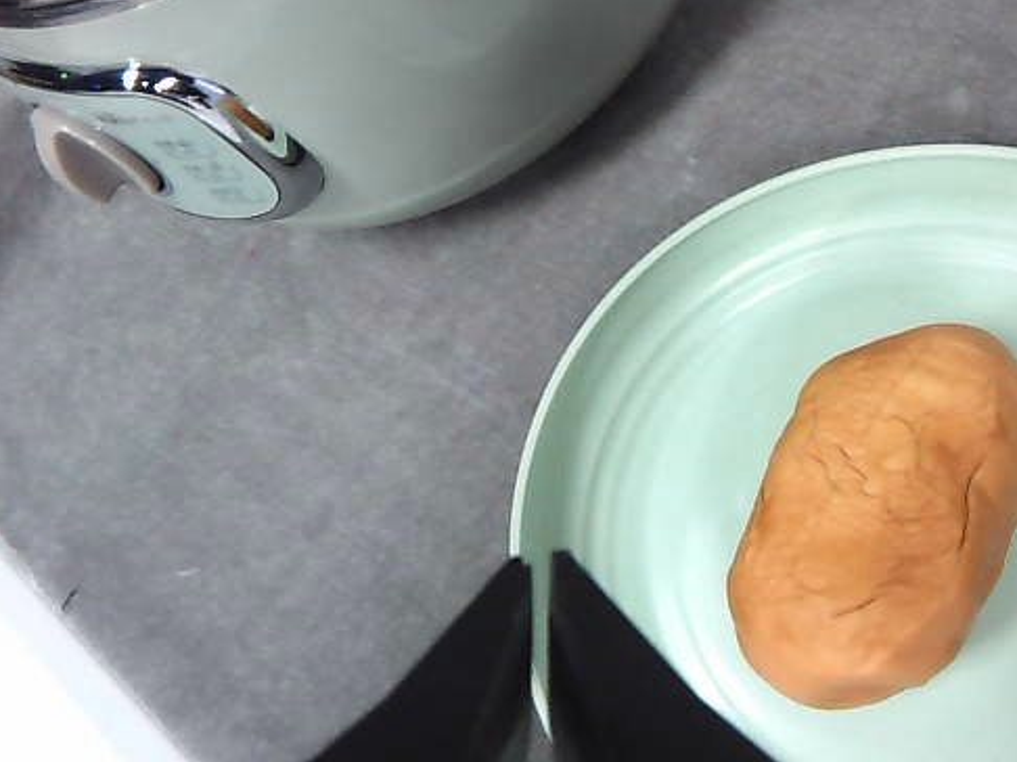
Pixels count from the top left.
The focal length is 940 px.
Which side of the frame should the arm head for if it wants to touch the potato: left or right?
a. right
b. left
a.
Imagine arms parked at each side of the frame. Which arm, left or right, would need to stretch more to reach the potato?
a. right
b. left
b.
